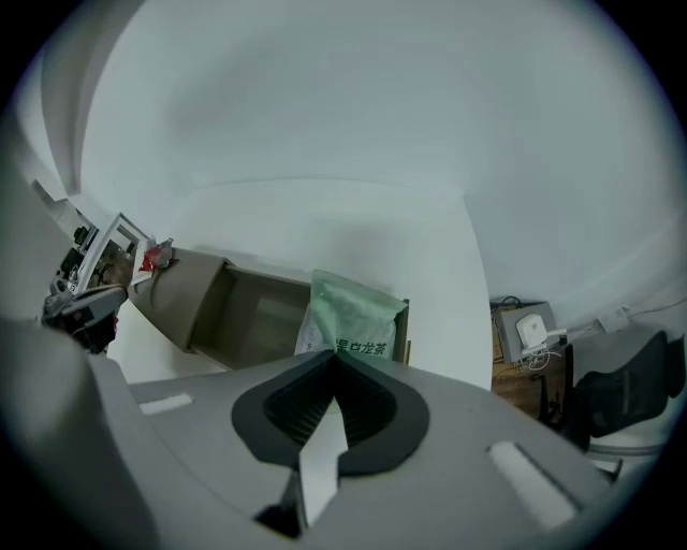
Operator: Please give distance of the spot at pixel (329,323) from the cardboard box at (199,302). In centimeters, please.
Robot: Straight line: 15.4 cm.
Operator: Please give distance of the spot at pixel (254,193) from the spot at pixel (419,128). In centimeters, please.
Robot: Straight line: 36.6 cm.
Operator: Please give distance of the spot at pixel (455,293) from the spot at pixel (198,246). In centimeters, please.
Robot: Straight line: 48.4 cm.
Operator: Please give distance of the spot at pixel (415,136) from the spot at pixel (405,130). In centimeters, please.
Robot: Straight line: 2.2 cm.
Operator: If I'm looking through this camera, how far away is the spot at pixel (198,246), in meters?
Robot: About 0.281 m from the camera.
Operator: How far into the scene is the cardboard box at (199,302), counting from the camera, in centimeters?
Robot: Estimated at 14.7 cm.
